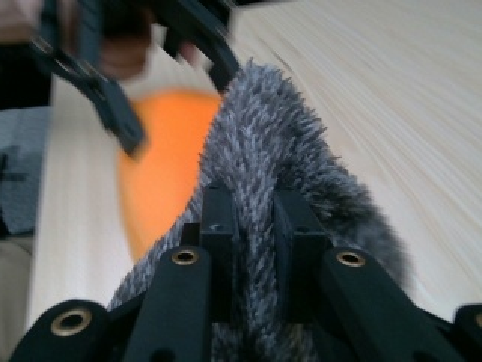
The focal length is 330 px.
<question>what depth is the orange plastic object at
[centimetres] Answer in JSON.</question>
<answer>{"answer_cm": 14.0}</answer>
